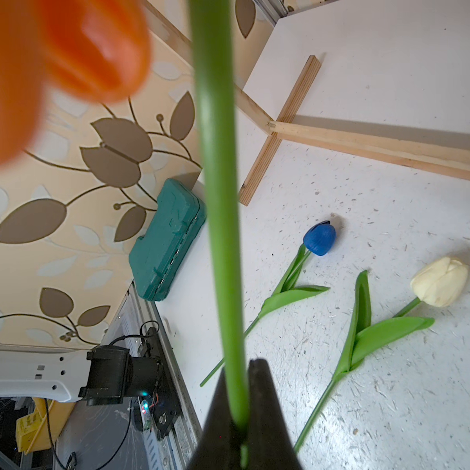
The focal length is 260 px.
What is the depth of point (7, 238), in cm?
58.9
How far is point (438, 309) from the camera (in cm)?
24.0
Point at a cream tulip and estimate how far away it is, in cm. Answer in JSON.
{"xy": [439, 281], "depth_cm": 21.9}
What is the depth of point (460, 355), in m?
0.221
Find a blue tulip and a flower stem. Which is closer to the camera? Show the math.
Blue tulip: at (319, 239), depth ≈ 31.9 cm
Flower stem: at (413, 304), depth ≈ 24.1 cm
Depths: 24.1 < 31.9
Closer: flower stem
